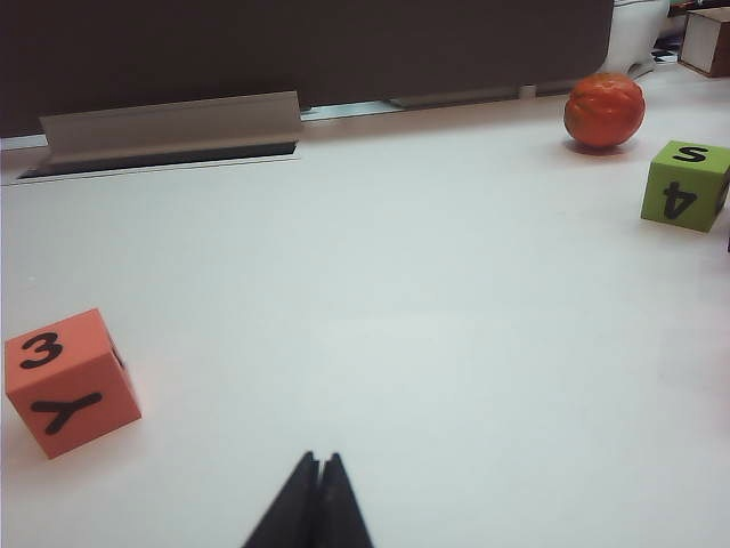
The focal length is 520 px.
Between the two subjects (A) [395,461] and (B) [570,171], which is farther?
(B) [570,171]

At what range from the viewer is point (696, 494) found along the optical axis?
22.6 cm

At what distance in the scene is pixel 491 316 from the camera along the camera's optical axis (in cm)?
34.3

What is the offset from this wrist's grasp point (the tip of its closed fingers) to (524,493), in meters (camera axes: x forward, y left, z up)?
(0.140, -0.078, -0.063)

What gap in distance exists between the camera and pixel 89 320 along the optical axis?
30.2 cm

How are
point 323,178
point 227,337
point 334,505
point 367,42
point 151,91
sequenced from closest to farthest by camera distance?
point 334,505
point 227,337
point 323,178
point 367,42
point 151,91

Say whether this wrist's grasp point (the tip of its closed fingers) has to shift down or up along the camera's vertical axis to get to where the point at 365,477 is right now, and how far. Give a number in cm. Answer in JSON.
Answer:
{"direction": "down", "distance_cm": 6.2}

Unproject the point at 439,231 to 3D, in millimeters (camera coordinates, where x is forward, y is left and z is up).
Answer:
(447, -59, 36)

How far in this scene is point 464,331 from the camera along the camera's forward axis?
334 mm

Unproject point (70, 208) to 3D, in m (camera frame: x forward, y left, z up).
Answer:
(0.582, 0.337, 0.071)

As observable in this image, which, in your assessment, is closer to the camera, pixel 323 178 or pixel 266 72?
pixel 323 178

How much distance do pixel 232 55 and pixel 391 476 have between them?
0.63m

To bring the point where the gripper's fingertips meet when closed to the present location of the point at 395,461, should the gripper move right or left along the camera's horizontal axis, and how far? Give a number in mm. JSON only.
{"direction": "right", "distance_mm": 21}

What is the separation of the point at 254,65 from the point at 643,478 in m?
0.67

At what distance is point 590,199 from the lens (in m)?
0.47

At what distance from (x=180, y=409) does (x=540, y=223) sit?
312 mm

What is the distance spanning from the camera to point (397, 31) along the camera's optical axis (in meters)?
0.68

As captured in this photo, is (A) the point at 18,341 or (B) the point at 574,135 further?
(B) the point at 574,135

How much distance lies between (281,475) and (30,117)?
0.76 m

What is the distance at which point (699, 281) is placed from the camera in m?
0.35

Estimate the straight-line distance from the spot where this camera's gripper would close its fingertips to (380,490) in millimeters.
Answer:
164

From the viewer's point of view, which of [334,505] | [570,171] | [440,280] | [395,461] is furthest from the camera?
[570,171]

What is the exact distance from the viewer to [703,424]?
0.26 metres

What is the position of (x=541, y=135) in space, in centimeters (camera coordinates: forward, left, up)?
(61.1, -19.9, 16.1)

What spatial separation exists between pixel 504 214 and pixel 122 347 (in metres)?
0.32

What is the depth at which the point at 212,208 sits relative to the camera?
540 mm

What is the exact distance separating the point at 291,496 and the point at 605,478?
0.662ft
